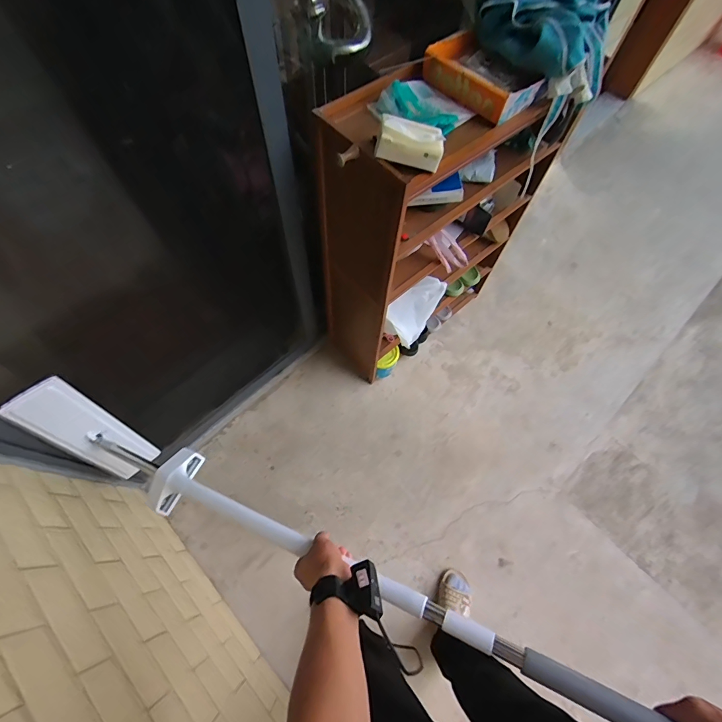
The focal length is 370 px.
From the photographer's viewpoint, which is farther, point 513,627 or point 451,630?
point 513,627

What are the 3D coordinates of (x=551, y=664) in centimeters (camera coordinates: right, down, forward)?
(25.8, 41.1, 50.4)

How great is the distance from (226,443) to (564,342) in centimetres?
153.3

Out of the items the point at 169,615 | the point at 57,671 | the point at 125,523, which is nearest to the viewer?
the point at 57,671

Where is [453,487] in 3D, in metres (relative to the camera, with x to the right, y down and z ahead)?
(0.352, 0.480, 1.411)

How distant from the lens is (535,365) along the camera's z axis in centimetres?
161.8

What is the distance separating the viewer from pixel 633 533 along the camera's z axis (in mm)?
1432

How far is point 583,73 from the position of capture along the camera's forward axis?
77.0 centimetres

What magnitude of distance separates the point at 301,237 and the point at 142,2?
54.56 inches

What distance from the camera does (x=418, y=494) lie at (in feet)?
4.553

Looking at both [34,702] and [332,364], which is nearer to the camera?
[34,702]

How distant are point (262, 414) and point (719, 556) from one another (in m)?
1.862

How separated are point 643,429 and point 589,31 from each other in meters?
1.499

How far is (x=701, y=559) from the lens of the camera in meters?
1.420

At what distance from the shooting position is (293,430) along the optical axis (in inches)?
57.71

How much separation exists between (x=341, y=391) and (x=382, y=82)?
3.418ft

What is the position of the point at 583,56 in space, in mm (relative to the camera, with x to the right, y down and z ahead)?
(438, -599, 732)

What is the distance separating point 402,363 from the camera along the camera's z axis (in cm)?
159.0

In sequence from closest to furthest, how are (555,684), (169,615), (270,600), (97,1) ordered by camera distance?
(555,684) → (169,615) → (270,600) → (97,1)

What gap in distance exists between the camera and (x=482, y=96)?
763mm

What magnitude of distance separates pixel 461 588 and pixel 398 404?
67.3 cm

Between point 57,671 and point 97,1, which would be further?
point 97,1

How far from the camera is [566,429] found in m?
1.561
